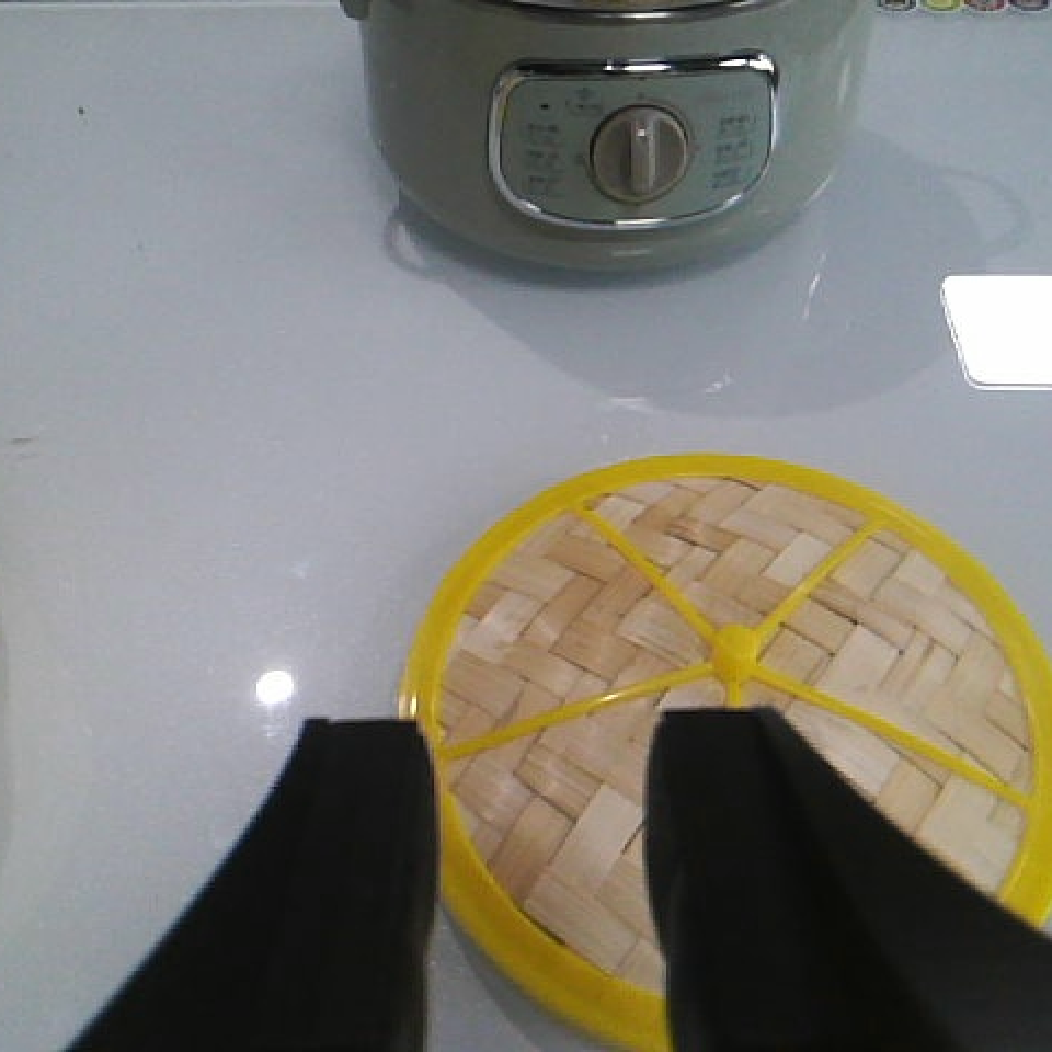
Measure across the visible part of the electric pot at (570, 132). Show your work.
True size ≈ 22.0 cm
Edges: (375, 134), (844, 134)
Apparent size = 844 - 375 = 469 px
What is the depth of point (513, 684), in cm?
35.4
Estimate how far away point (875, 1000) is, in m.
0.070
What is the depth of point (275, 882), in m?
0.084
